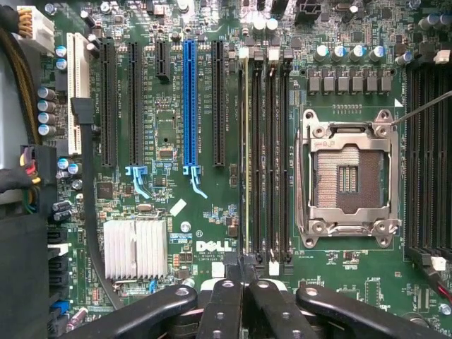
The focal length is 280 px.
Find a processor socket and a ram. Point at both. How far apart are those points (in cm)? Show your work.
Processor socket: pixel (348, 176), depth ≈ 20.5 cm
Ram: pixel (244, 176), depth ≈ 20.6 cm
Difference in the image plane ≈ 7.7 cm
Depth difference = 20.6 - 20.5 = 0.1 cm
Straight-line distance = √(difference in the image plane² + depth difference²) = √(7.7² + 0.1²) = 7.7 cm
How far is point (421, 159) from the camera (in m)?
0.205
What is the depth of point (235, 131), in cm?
20.8
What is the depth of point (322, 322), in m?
0.095
